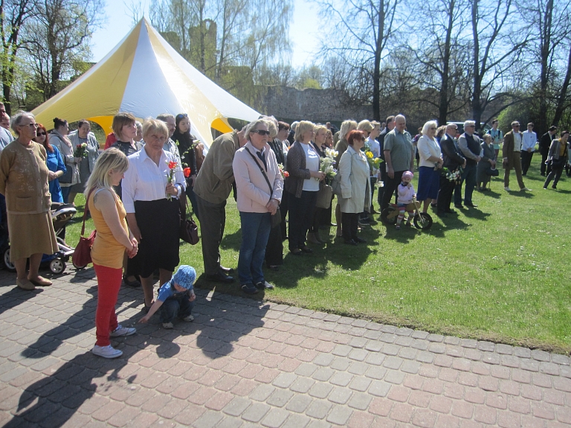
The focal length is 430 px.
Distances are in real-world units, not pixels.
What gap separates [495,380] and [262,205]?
2.74 metres

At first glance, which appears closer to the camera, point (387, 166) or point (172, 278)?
point (172, 278)

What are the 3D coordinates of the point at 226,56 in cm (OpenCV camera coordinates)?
(-384, -1018, 2817)

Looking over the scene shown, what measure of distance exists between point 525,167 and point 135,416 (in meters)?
18.0

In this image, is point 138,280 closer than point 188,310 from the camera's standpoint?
No

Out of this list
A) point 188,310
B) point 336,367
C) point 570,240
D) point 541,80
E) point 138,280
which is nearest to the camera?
point 336,367

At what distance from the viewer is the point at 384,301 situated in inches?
186

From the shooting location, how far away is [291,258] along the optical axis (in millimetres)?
6289

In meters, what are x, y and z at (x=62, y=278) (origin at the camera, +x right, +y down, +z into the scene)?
(-2.83, 0.81, 5.51)

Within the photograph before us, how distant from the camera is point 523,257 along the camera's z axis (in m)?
6.40

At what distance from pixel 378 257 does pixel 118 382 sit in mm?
4125

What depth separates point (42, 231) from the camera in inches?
199

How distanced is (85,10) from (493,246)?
3056 cm

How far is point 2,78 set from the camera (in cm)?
2259

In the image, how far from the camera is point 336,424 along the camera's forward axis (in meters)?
2.79

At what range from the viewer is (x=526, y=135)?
1677 cm

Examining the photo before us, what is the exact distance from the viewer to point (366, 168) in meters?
6.93

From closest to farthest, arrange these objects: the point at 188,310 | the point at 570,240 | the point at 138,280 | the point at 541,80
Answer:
the point at 188,310 < the point at 138,280 < the point at 570,240 < the point at 541,80

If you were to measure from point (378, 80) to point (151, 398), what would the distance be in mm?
24774

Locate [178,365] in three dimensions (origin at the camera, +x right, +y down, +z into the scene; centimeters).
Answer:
(-86, 123, 351)

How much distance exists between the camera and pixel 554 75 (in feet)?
81.6

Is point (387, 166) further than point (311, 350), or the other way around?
point (387, 166)

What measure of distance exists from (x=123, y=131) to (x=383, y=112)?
77.5ft
